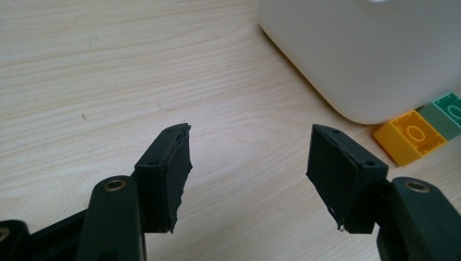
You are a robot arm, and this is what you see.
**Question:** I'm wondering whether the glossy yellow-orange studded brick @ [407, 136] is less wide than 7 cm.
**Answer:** yes

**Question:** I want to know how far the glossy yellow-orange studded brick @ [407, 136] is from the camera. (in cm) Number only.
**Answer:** 17.1

